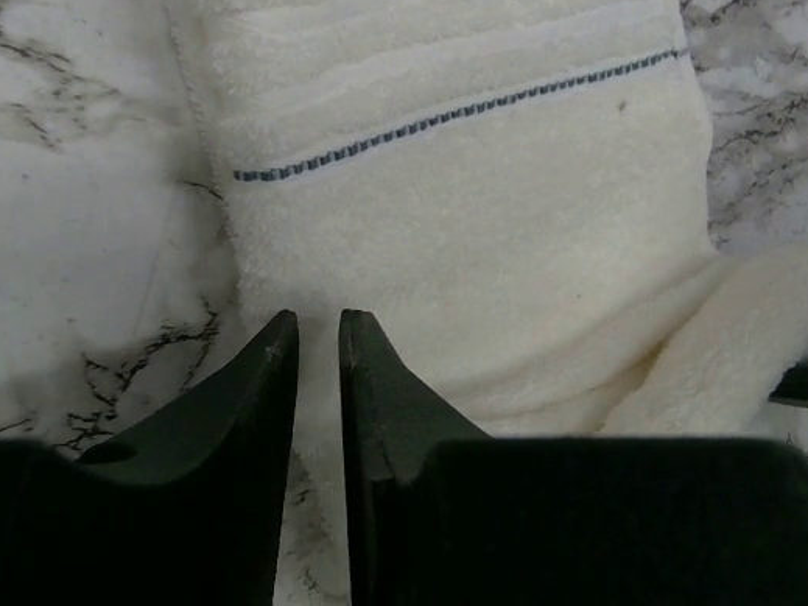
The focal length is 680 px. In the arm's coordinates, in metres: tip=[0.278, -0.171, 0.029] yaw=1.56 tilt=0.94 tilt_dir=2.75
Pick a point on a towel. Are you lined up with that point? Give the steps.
Towel: pixel (425, 5)
Where the gripper would land, going straight down: (287, 313)
Gap right in the picture ~ 0.032 m
Gap up in the picture ~ 0.075 m
Picture right, in the arm's axes = (cos(yaw), sin(yaw)) = (cos(1.56), sin(1.56)) = (0.011, 1.000)
Picture up, in the arm's axes = (-sin(yaw), cos(yaw)) = (-1.000, 0.011)
Move = gap right * picture right + gap up * picture up = 0.032 * (0.011, 1.000) + 0.075 * (-1.000, 0.011) = (-0.075, 0.033) m
Goal = tip + move = (0.278, -0.171) + (-0.075, 0.033) = (0.203, -0.138) m
Distance to move = sqrt((-0.075)**2 + 0.033**2) = 0.082 m
Lined up (within 0.02 m)? 0.082 >= 0.02, so no
